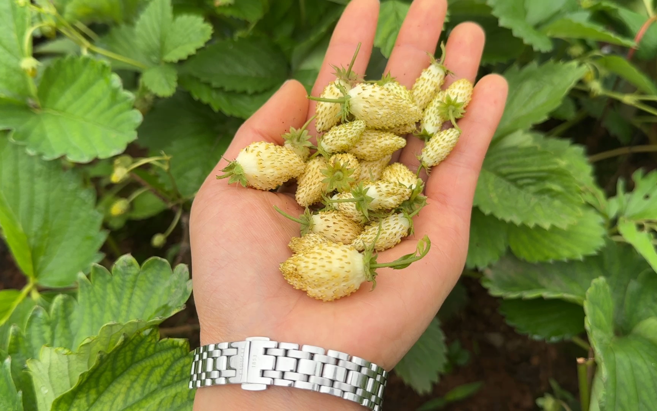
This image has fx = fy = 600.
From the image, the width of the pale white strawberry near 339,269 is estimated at 16 millimetres.
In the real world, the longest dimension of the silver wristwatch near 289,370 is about 55 millimetres.
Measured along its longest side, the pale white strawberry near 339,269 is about 44 millimetres.
